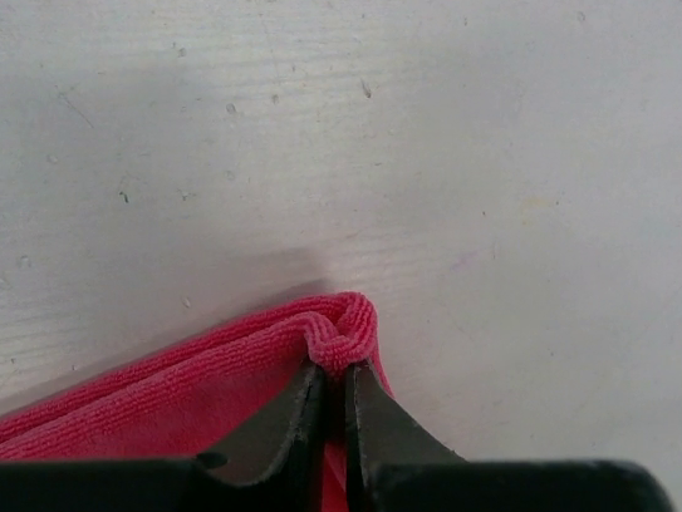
Operator: How far does the point at (270, 222) lie from the point of view of this shot? I need it in cm. Leave out the unit.
Robot: 16.1
Operator: What's the z-distance of the point at (195, 436) from the camera? I need it in cm. Leave out the unit.
Robot: 15.1
Operator: For this image, determine the depth of the point at (151, 202). I need it in cm. Leave out the unit.
Robot: 14.8
